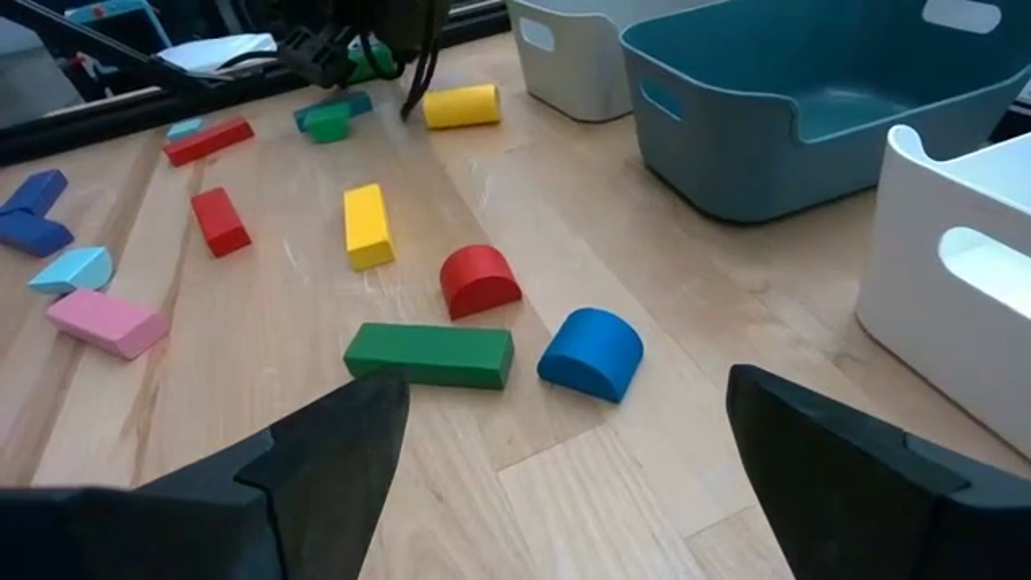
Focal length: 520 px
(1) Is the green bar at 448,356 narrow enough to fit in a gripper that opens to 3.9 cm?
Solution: yes
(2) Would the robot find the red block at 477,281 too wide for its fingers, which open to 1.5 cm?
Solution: yes
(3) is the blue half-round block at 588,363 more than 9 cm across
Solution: no
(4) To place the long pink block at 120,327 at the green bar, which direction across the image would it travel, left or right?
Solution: right
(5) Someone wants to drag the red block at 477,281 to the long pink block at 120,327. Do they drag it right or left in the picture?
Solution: left
